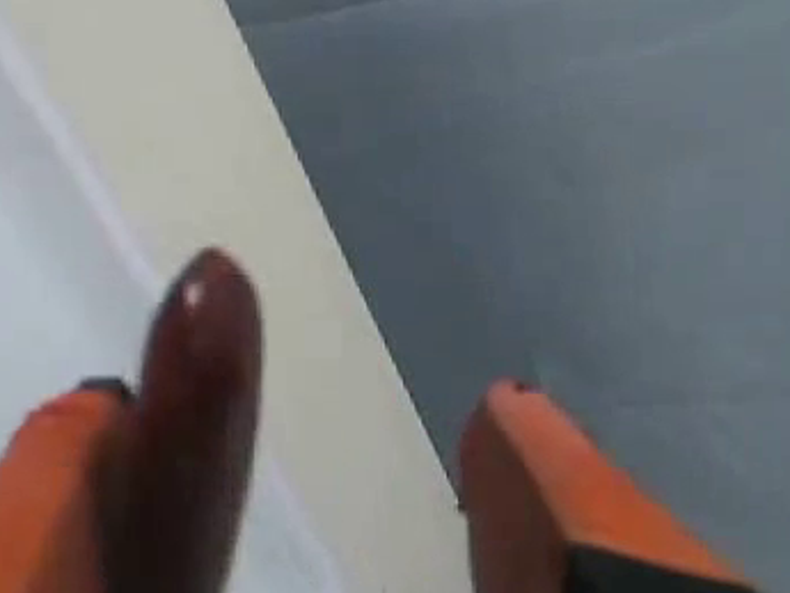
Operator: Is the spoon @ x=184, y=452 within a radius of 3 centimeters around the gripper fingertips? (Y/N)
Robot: Y
